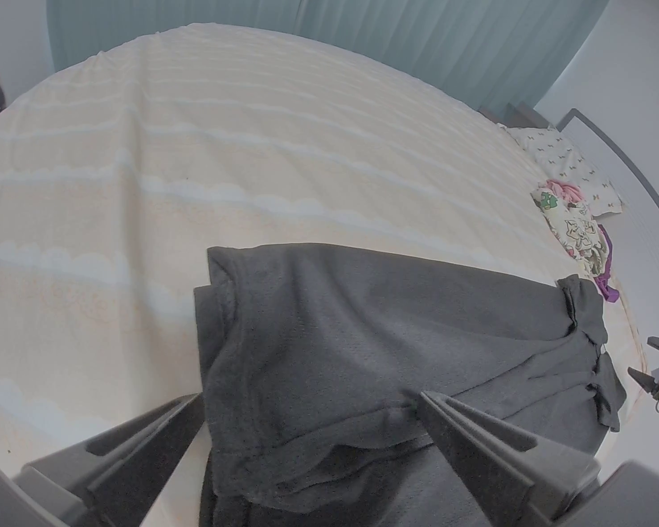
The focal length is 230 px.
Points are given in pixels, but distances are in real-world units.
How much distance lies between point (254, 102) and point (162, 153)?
0.139 m

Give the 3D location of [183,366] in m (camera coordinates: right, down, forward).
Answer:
(-0.062, 0.043, 0.081)

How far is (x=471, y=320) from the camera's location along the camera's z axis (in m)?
0.139

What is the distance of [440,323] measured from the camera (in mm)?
130

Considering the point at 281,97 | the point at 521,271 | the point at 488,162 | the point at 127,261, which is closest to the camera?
the point at 127,261

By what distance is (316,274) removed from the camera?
0.115m

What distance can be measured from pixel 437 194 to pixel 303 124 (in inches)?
6.29

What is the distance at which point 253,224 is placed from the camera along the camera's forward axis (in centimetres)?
13.3

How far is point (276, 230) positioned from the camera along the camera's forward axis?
0.137 meters

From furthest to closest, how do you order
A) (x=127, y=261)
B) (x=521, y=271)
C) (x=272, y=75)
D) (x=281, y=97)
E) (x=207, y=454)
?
1. (x=272, y=75)
2. (x=281, y=97)
3. (x=521, y=271)
4. (x=127, y=261)
5. (x=207, y=454)

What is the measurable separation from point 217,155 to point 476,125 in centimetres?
93.0

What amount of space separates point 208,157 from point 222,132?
0.136 ft

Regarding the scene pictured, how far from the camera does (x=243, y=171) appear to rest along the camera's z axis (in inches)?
6.14

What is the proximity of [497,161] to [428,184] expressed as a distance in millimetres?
425

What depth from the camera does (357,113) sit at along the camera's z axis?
298mm

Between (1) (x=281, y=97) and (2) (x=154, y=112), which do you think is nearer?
(2) (x=154, y=112)

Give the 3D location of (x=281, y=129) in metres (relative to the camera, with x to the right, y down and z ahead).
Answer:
(-0.044, -0.130, 0.206)

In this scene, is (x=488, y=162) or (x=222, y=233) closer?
(x=222, y=233)

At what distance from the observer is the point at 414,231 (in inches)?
7.28

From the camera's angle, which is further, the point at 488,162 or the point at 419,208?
the point at 488,162

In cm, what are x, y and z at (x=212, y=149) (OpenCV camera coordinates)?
(-8.9, -9.1, 15.9)

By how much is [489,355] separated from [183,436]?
17.6 cm

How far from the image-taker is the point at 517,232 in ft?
0.935
